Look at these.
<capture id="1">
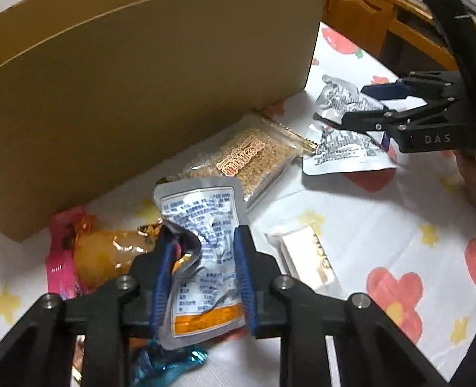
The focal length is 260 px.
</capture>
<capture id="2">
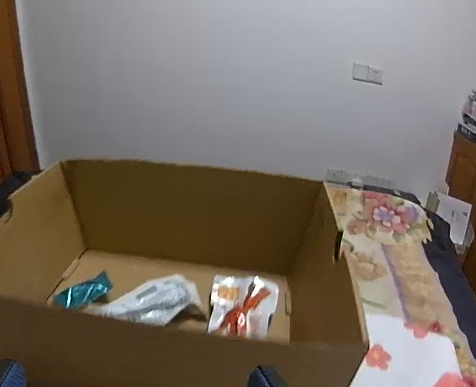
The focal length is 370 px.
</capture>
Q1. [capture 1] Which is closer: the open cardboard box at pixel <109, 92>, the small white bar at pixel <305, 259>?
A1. The open cardboard box

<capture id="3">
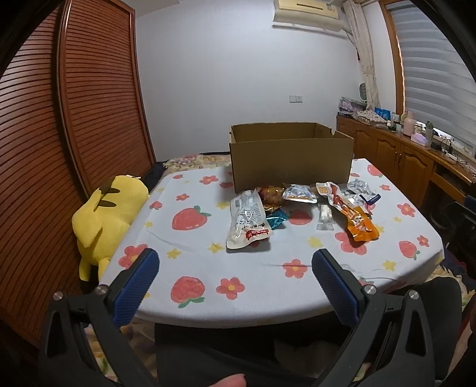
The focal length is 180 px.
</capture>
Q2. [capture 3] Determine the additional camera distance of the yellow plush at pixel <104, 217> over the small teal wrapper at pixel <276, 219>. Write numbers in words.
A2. Twenty-two centimetres

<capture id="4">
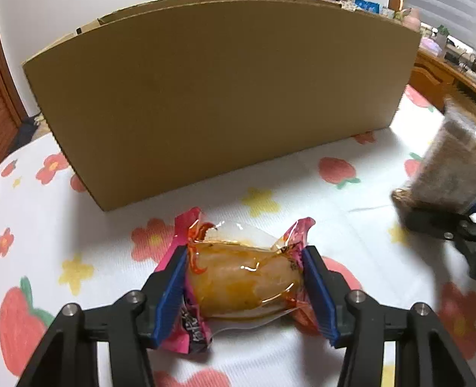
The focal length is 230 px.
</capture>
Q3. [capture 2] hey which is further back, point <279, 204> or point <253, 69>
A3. Point <253, 69>

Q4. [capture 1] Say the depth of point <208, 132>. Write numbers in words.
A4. Twenty centimetres

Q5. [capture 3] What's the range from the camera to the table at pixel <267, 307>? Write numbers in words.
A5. Nineteen centimetres

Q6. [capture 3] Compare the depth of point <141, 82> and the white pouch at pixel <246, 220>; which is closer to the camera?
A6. The white pouch at pixel <246, 220>

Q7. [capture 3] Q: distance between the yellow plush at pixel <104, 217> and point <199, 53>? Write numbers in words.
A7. Two hundred five centimetres

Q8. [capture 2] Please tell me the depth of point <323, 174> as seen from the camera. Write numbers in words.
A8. Two hundred eleven centimetres

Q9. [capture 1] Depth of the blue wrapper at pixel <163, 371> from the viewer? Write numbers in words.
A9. Eleven centimetres

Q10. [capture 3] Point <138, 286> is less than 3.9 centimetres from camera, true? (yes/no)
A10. No

